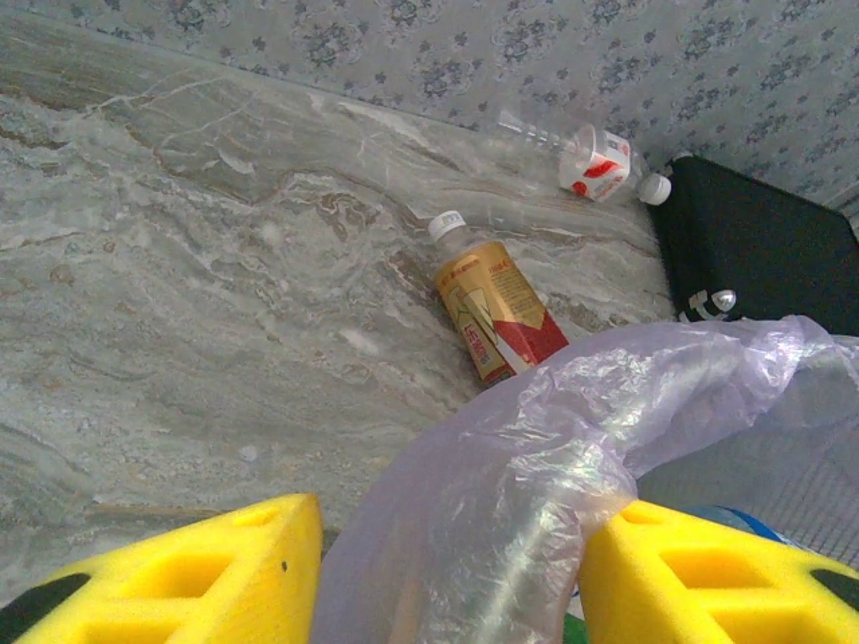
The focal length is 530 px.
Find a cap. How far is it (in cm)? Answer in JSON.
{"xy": [448, 220], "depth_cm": 43.5}
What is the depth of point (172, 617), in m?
0.056
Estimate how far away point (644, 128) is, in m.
0.616
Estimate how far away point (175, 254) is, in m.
0.375
